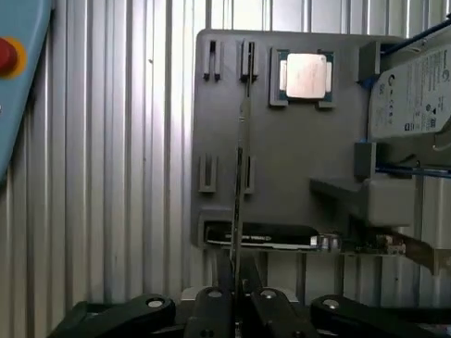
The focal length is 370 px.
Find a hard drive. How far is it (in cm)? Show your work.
Pixel: (434, 106)
Edge pixels: (433, 169), (436, 32)
Apparent size = sqrt((436 - 433)**2 + (169 - 32)**2) = 137 px
Actual size ~ 9.9 cm
Distance from the camera = focal length * actual size / apparent size = 370 * 9.9 / 137 = 26.7 cm
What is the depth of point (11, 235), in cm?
37.4
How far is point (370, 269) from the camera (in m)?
0.373
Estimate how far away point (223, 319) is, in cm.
9.5
